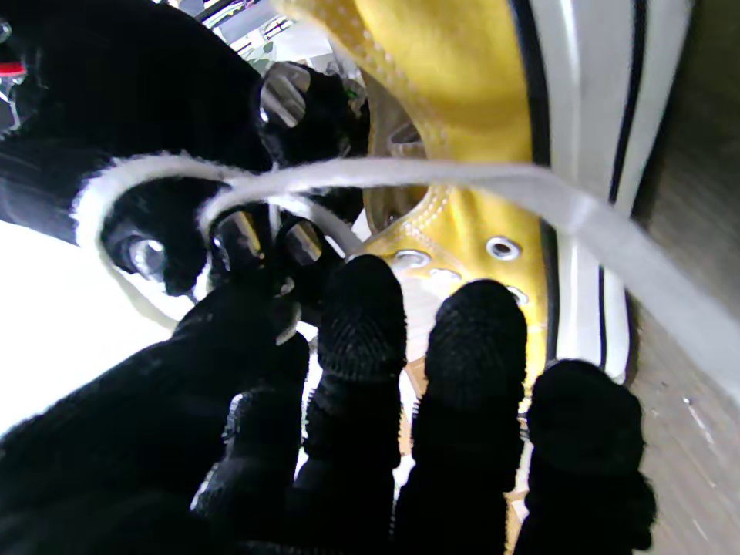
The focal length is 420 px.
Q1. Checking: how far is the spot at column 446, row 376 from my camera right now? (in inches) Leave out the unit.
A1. 3.2

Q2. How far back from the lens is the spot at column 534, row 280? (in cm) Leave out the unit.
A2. 12.0

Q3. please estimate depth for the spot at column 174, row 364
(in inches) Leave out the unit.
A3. 2.6

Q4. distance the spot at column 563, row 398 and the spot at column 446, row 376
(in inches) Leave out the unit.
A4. 0.9

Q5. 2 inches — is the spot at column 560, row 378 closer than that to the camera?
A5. nope

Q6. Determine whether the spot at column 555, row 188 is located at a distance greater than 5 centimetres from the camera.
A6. yep

